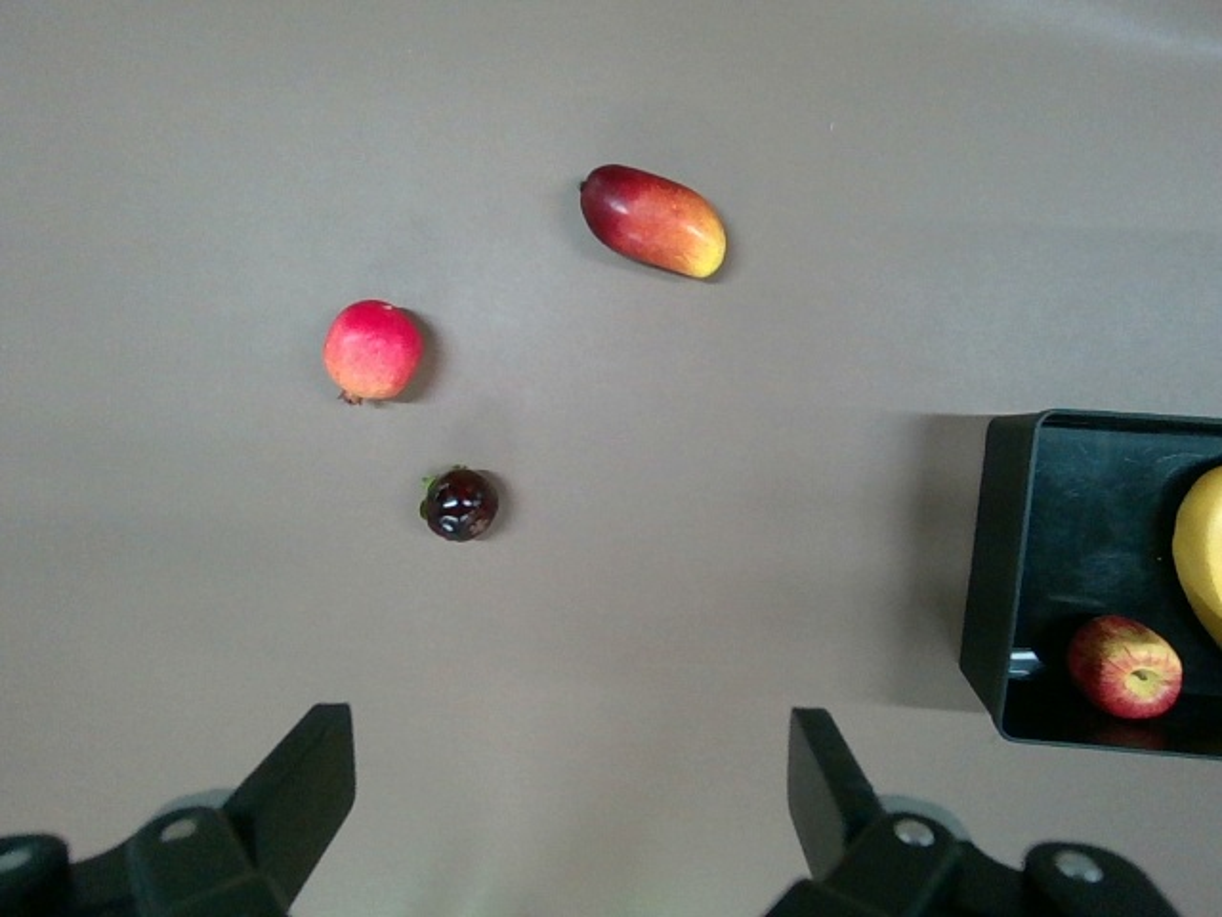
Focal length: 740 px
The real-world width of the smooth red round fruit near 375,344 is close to 76mm.
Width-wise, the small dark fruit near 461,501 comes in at 57mm.
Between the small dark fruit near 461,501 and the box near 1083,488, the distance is 508mm.
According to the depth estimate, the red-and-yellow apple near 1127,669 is 542mm from the camera.
